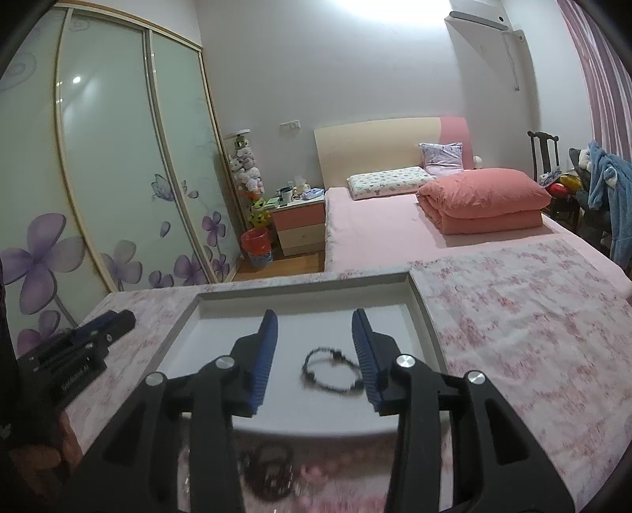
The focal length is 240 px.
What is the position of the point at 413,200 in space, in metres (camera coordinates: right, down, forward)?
(0.661, -0.384, 1.513)

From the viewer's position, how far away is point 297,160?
6.869 feet

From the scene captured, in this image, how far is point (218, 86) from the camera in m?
1.759

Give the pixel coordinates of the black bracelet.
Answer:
(332, 373)

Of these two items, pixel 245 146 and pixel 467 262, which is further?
pixel 245 146

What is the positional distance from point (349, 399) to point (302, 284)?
171mm

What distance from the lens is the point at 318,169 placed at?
212.0 centimetres

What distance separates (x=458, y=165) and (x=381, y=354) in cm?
225.1

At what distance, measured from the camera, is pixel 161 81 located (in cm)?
110.1

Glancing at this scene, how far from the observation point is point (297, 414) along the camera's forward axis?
0.635 ft

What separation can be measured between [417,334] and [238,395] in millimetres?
232

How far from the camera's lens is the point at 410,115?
1812 millimetres

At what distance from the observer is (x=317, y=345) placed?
27.0 centimetres

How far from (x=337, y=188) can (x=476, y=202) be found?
1.327 meters

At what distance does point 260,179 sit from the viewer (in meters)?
2.076

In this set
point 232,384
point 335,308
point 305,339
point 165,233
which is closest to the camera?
point 232,384

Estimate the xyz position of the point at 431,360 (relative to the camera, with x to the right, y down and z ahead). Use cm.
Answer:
(11.5, 10.2, 20.5)

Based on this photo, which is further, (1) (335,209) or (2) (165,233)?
(1) (335,209)
